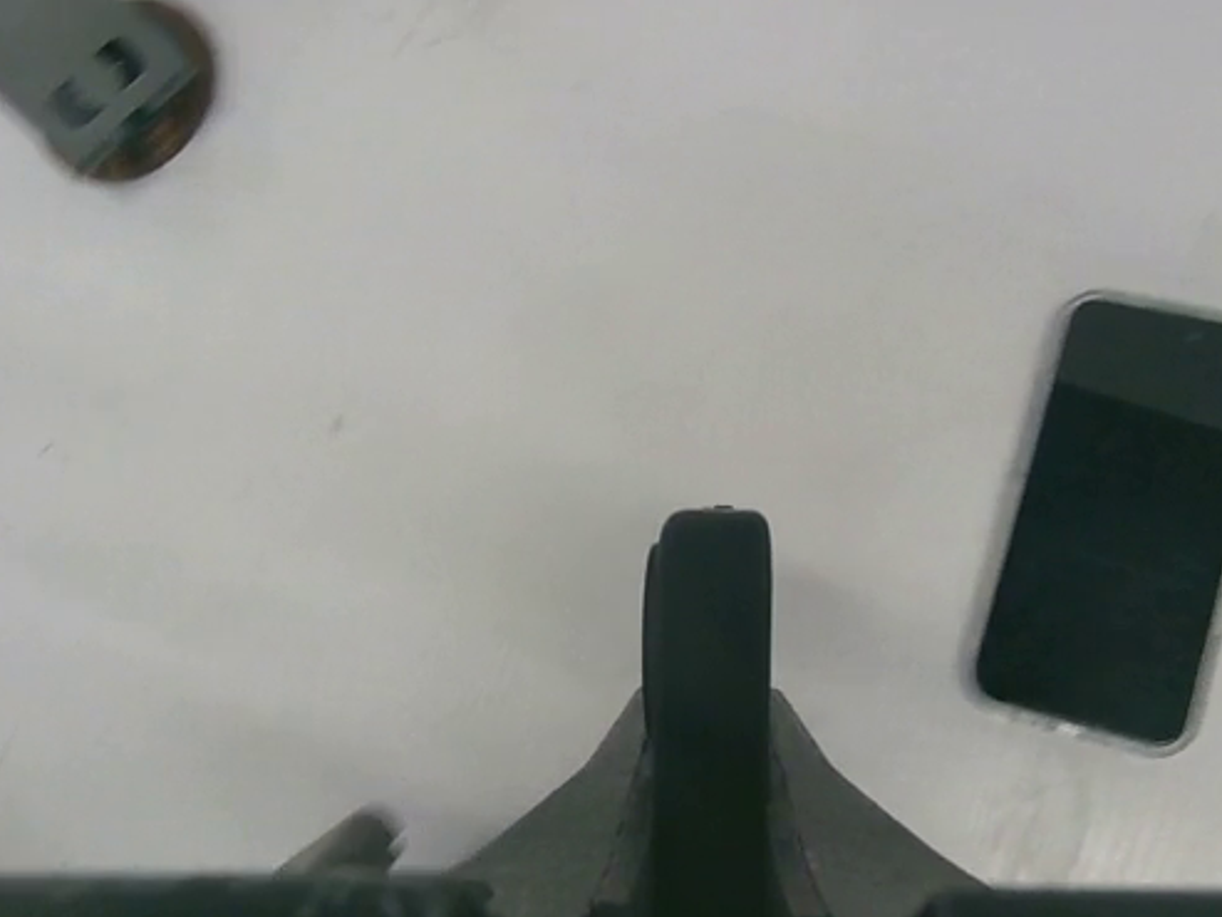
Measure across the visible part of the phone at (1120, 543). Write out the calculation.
True span: about 14.5 cm
Edge pixels: (1074, 722), (1181, 311)
Span in pixels = sqrt((1181 - 1074)^2 + (722 - 311)^2) = 425 px
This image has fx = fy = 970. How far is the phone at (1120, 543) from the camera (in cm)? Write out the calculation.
Depth = focal length * true span / span in pixels = 970 * 14.5 / 425 = 33.1 cm
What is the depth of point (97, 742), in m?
0.391
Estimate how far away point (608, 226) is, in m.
0.386
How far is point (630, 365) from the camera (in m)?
0.373
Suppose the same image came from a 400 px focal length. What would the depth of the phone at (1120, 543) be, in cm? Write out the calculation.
Depth = focal length * true span / span in pixels = 400 * 14.5 / 425 = 13.6 cm
